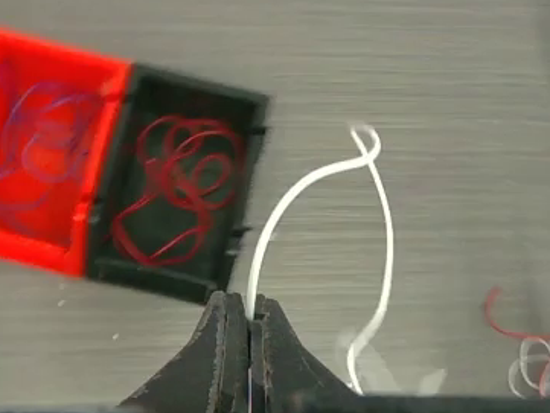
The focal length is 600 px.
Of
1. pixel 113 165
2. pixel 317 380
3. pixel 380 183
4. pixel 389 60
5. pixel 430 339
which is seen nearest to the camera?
pixel 317 380

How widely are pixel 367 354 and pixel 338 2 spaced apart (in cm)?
36.2

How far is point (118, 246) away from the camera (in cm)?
52.4

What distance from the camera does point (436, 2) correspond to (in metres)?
0.657

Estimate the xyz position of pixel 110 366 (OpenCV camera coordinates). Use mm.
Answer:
(-141, 137, 503)

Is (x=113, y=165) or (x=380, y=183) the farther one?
(x=380, y=183)

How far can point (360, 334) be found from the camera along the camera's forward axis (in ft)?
1.779

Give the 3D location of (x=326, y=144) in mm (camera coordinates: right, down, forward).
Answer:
(50, -60, 591)

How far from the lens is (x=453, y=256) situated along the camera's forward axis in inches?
22.71

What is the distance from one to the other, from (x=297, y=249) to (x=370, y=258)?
70 millimetres

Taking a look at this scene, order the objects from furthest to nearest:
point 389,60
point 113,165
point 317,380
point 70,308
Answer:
point 389,60 → point 70,308 → point 113,165 → point 317,380

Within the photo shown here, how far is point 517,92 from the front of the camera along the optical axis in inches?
25.16

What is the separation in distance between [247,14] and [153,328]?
32.8 cm

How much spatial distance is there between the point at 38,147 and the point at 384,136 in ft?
1.084

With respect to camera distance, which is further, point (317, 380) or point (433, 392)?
point (433, 392)

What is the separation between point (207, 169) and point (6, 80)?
19.3cm

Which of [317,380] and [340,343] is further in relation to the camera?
[340,343]

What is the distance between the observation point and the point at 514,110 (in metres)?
0.632

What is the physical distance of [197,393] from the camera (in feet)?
0.278

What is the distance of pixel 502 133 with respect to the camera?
2.042 feet

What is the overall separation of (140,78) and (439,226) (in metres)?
0.310

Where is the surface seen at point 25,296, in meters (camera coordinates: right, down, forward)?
(-0.217, 0.078, 0.509)

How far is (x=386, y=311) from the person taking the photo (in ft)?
1.811
